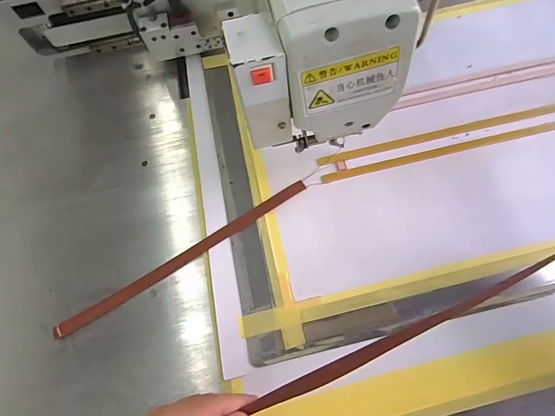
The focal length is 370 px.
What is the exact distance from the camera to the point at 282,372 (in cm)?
41.9

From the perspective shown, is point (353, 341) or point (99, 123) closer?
point (353, 341)

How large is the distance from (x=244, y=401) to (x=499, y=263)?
0.308m

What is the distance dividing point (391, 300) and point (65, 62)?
25.72 inches

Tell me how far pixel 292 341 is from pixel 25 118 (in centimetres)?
53.5

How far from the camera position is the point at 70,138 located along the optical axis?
1.975 ft

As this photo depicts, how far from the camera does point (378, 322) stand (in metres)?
0.426

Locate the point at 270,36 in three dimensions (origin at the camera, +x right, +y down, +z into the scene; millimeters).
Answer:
(-5, -137, 287)

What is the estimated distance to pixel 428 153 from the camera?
0.490m

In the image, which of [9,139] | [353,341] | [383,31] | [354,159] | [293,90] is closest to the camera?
[383,31]

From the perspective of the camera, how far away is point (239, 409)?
0.344m

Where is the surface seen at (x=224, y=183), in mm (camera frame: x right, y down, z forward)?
(-73, -35, 516)

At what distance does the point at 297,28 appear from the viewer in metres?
0.275

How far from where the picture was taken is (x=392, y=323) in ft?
1.392

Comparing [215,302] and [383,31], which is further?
[215,302]

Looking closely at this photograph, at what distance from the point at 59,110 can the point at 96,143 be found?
0.268ft

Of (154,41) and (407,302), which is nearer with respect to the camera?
(407,302)

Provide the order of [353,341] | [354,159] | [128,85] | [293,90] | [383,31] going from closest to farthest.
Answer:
1. [383,31]
2. [293,90]
3. [353,341]
4. [354,159]
5. [128,85]

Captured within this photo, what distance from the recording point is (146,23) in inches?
20.88

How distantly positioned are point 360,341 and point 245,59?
325 millimetres

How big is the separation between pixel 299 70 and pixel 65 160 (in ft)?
1.503

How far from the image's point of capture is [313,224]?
0.483 m

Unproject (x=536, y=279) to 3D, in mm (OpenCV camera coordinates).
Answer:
(312, 85, 434)
